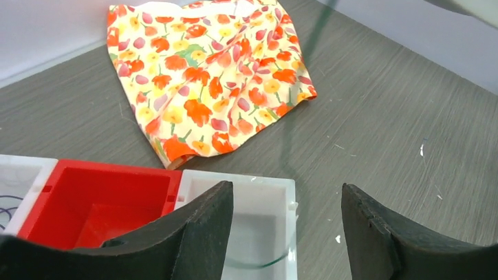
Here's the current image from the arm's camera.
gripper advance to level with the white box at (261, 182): 10 cm
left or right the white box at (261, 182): left
